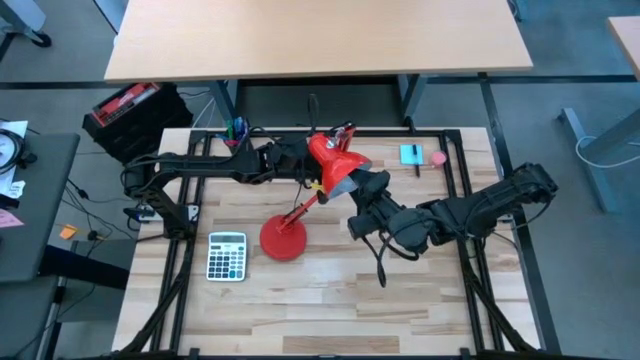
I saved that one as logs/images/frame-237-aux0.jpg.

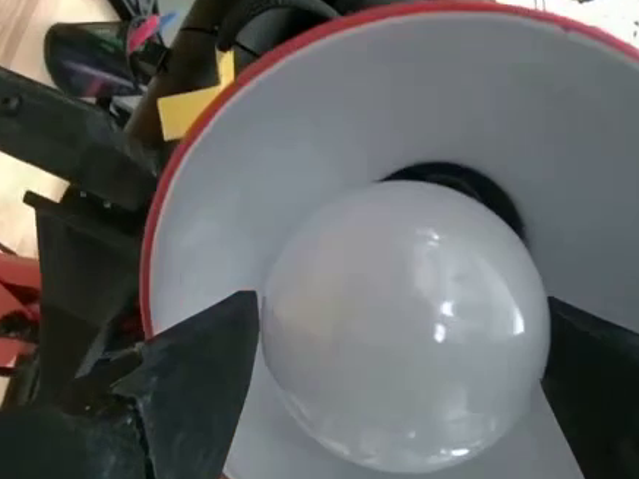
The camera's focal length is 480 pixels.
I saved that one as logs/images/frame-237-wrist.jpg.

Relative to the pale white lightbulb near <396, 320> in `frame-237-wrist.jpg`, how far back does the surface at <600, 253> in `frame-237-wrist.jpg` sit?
3 centimetres.
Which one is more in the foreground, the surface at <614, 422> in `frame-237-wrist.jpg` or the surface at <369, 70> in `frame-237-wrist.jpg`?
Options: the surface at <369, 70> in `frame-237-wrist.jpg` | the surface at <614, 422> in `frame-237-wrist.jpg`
the surface at <614, 422> in `frame-237-wrist.jpg`
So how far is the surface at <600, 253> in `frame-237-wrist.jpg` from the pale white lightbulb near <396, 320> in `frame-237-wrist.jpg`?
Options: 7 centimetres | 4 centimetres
7 centimetres
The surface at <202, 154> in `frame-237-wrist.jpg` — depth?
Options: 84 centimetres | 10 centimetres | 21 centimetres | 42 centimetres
10 centimetres
